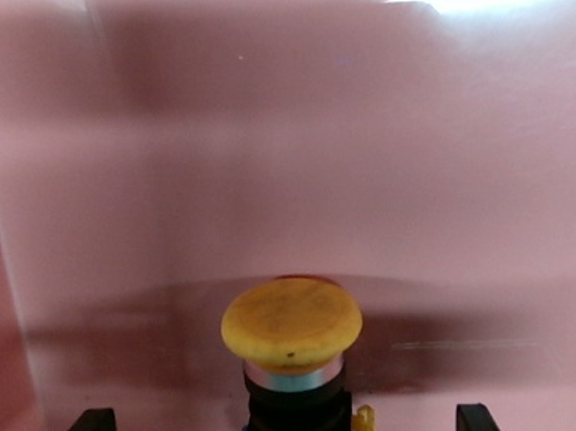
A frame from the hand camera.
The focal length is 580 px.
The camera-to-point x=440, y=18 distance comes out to 150 millimetres.
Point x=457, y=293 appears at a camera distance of 175 millimetres.
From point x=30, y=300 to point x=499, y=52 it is 163 millimetres.
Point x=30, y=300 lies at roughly 193 millimetres from the camera.
